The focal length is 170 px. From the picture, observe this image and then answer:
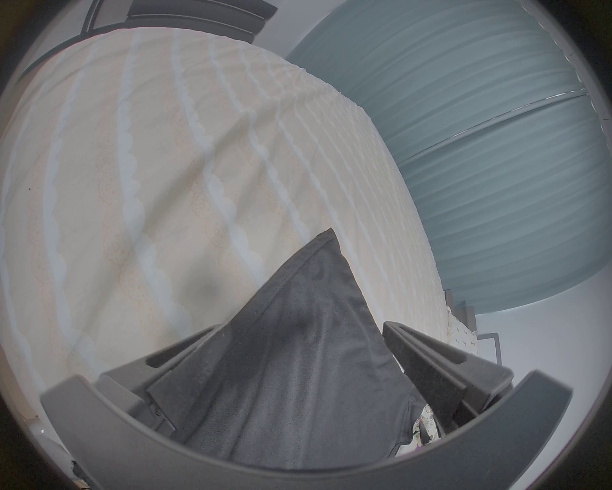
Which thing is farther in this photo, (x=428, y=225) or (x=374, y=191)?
(x=428, y=225)

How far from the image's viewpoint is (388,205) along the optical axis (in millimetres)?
483

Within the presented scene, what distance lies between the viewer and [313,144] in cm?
27.8

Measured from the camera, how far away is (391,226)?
1.447 feet

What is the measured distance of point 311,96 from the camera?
352 millimetres

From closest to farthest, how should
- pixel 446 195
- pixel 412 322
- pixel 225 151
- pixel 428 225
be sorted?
pixel 225 151 < pixel 412 322 < pixel 446 195 < pixel 428 225

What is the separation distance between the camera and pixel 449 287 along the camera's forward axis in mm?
1283

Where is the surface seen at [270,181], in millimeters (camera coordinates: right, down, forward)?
(-41, -75, 186)

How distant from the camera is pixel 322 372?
15.1cm

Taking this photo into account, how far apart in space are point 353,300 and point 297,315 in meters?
0.10

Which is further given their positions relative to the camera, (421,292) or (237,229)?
(421,292)

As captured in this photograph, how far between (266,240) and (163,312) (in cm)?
10.9

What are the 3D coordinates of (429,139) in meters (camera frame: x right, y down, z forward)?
(0.931, -0.796, 0.928)

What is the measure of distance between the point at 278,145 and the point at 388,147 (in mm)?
1342

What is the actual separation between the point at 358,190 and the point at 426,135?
121.2 centimetres

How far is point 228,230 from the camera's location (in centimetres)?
13.9

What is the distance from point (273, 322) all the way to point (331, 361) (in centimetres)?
9.0

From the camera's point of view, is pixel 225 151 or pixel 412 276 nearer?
pixel 225 151

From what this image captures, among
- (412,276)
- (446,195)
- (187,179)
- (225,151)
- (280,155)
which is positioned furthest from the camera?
(446,195)

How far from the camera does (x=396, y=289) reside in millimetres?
353

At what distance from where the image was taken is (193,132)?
130 millimetres

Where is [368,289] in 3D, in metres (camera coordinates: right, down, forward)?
(0.108, 0.075, 0.267)

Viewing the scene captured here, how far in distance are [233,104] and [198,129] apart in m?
0.08
